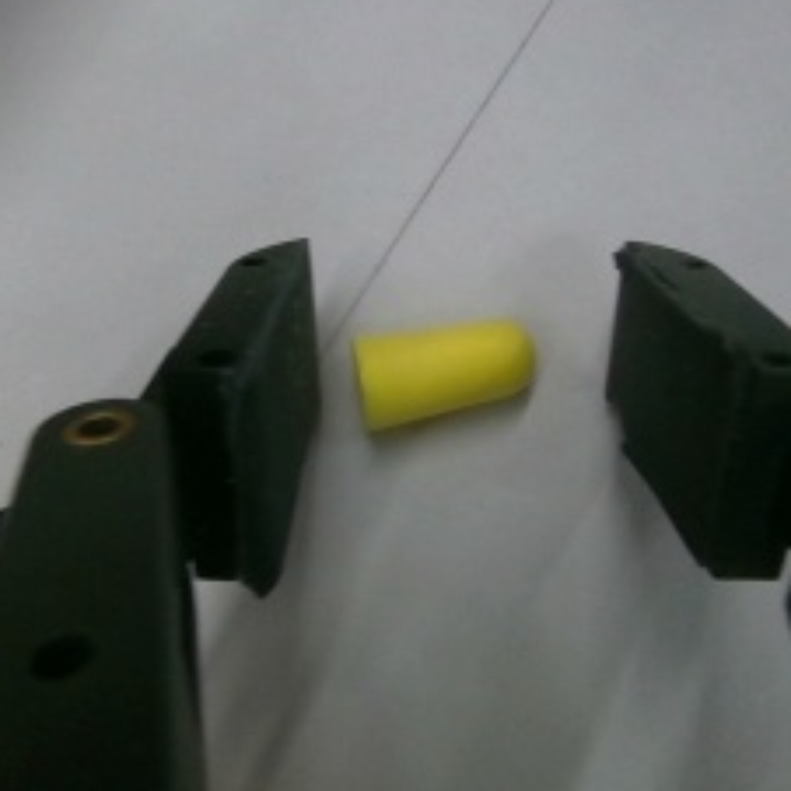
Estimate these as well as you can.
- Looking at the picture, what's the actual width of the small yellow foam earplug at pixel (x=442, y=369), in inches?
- 0.4 inches
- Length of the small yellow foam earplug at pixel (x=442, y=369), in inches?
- 0.9 inches
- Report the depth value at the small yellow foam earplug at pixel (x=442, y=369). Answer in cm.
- 9.8 centimetres
